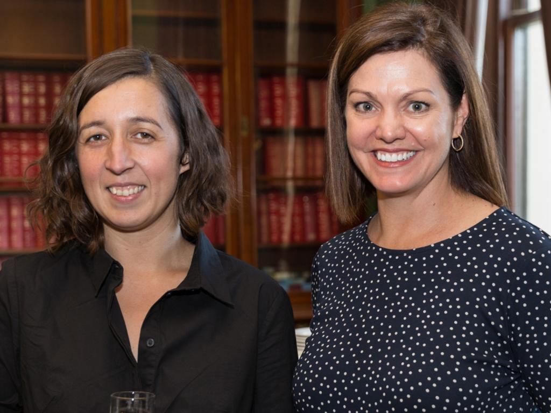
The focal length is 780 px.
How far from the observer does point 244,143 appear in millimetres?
4238

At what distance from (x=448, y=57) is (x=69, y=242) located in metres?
0.99

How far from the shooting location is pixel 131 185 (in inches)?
67.9

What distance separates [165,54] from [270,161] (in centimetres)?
81

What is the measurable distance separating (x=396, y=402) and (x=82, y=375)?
67 centimetres

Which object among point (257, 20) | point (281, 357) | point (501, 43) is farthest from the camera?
point (257, 20)

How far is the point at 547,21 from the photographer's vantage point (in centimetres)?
308

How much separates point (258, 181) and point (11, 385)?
269cm

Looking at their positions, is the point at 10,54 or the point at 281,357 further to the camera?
the point at 10,54

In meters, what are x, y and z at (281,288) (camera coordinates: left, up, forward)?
(-0.02, -0.20, 1.92)

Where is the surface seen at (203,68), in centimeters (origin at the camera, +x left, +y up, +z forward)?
(39, 76, 425)

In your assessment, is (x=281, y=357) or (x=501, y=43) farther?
(x=501, y=43)

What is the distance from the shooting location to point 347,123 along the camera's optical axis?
175cm

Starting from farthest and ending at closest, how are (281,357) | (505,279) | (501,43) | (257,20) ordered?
(257,20) > (501,43) > (281,357) > (505,279)

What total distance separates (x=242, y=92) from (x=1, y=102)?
1266 millimetres

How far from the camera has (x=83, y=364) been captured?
168cm

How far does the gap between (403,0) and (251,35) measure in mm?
1119

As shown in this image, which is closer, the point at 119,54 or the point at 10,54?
the point at 119,54

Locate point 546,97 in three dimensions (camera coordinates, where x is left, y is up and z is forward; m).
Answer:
(-1.30, 0.52, 3.71)

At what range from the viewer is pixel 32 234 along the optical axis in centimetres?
414

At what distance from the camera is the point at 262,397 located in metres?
1.80

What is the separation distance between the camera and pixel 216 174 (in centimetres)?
198

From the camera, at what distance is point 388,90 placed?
1.63m
